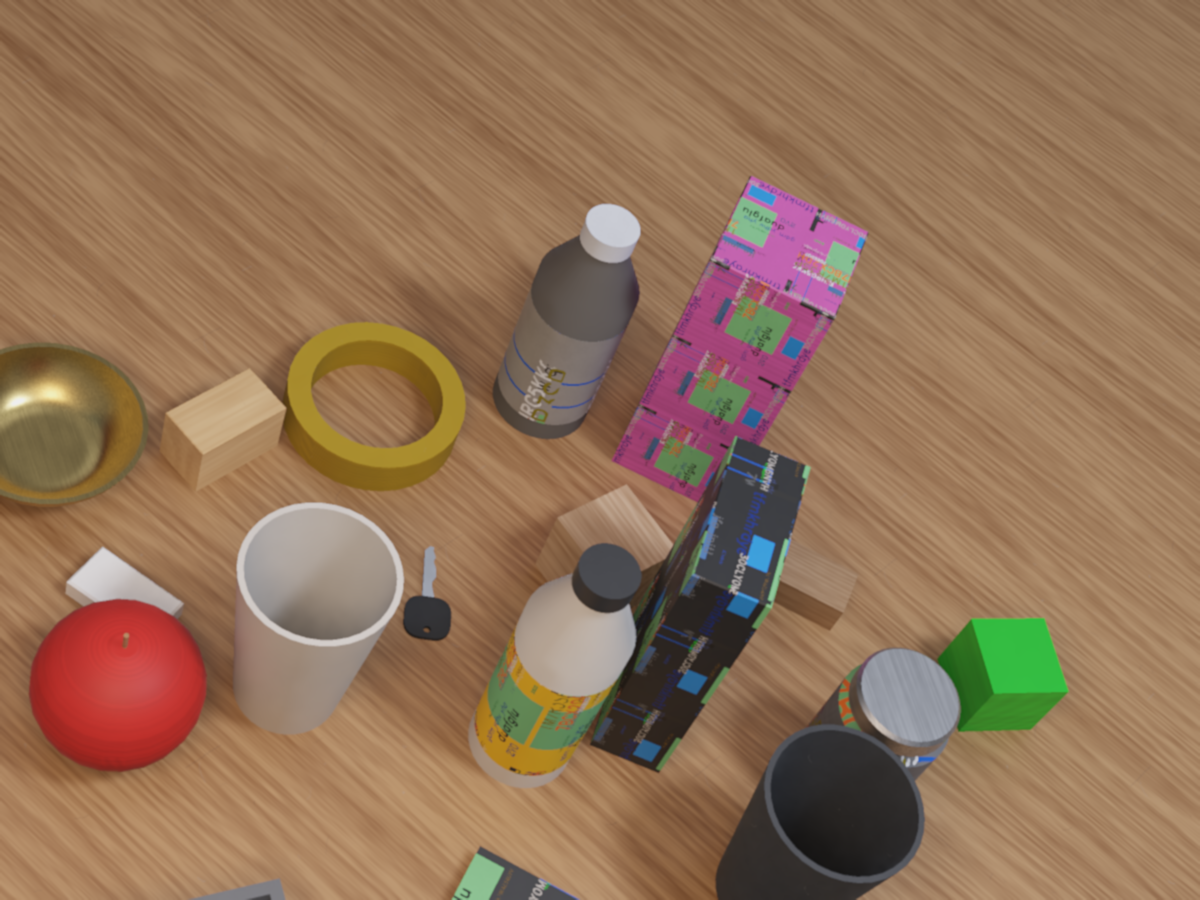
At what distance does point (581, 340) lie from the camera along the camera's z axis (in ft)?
3.45

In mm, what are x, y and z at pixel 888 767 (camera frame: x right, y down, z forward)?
(142, 156, 936)

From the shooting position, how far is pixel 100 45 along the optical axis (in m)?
1.21

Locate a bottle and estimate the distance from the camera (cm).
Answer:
(570, 327), 104.4 cm

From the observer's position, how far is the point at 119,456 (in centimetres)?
102.3

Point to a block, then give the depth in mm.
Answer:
[222, 429], 1022 mm

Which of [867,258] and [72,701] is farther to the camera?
[867,258]

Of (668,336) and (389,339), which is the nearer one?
(389,339)

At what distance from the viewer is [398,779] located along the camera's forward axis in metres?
0.97

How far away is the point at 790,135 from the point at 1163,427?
32.6 centimetres

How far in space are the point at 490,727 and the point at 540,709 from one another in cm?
5.0

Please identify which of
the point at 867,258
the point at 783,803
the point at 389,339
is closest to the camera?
the point at 783,803

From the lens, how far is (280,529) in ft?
3.02

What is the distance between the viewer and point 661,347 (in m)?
1.19

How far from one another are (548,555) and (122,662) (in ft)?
0.86

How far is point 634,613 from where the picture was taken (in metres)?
1.07

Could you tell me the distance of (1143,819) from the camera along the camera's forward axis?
3.568ft

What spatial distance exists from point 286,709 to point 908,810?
310 mm

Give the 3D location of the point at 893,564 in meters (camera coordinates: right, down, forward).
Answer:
(0.177, 0.069, 1.144)
